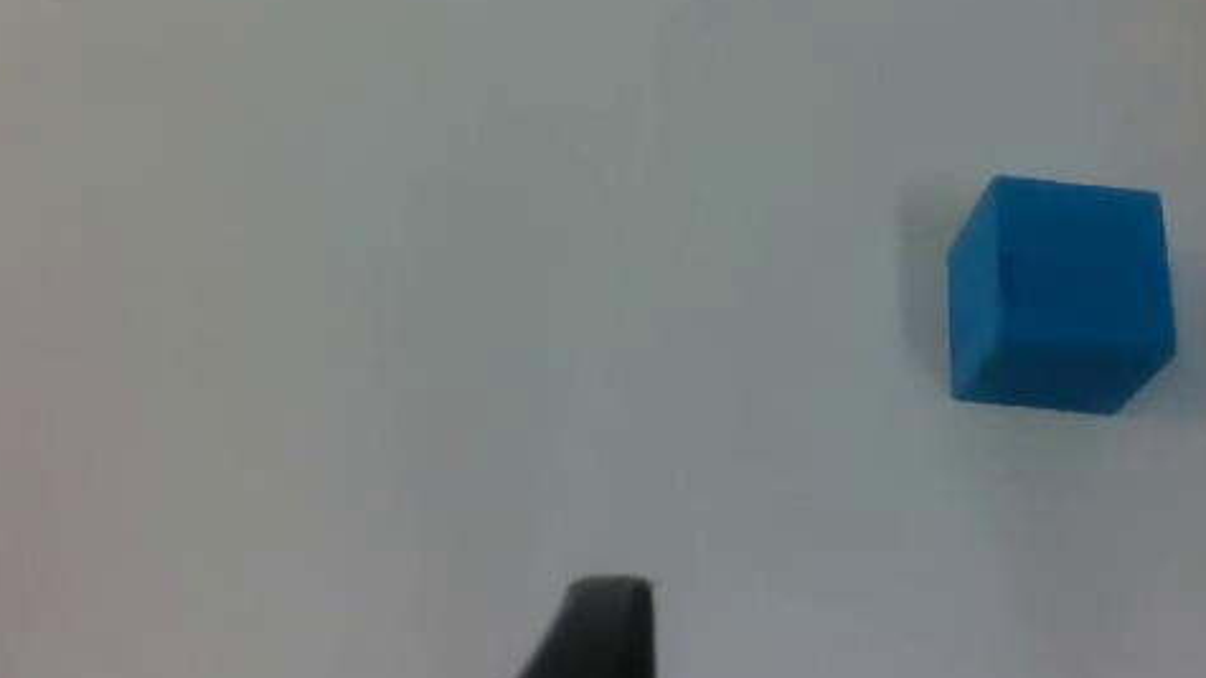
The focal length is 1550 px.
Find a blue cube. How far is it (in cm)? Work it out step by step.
Position in the image: (1060, 265)
Edge pixels: (1051, 406), (1073, 186)
Span in pixels = sqrt((1073 - 1051)**2 + (406 - 186)**2) = 221 px
Physical span ~ 6.5 cm
Distance from the camera = focal length * physical span / span in pixels = 1550 * 6.5 / 221 = 45.6 cm
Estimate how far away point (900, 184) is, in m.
0.490
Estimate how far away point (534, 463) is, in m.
0.432
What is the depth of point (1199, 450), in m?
0.461
